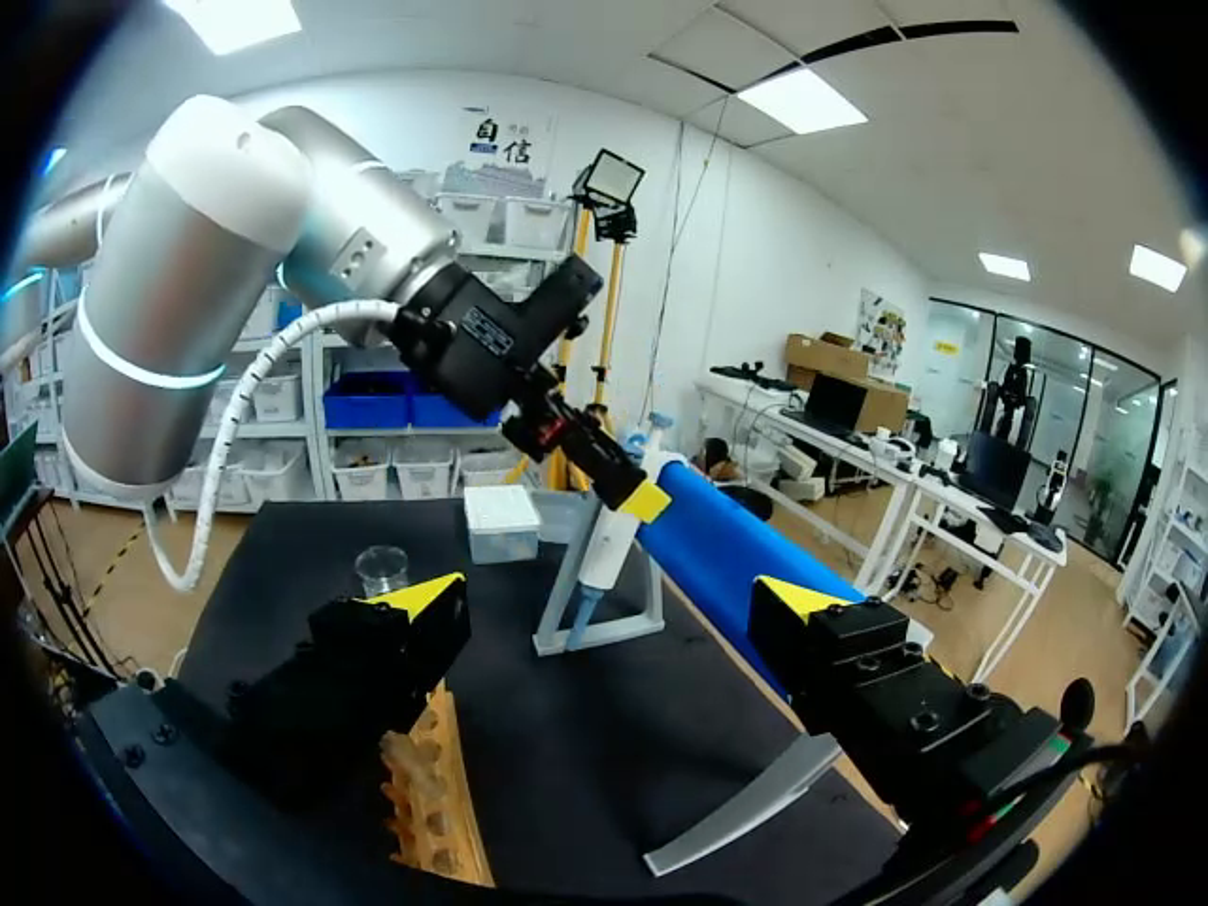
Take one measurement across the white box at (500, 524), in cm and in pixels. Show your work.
Real size ≈ 10.4 cm
Opposite edges: (469, 526), (541, 522)
Size in the image = √((541 - 469)² + (526 - 522)²) = 72 px
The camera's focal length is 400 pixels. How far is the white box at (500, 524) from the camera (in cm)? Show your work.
Depth = focal length · real size / size in the image = 400 · 10.4 / 72 = 57.8 cm
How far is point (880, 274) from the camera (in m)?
3.42
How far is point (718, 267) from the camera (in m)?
2.65
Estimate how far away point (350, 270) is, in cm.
15.8
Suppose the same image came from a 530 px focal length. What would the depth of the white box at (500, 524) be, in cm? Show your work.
Depth = focal length · real size / size in the image = 530 · 10.4 / 72 = 76.6 cm
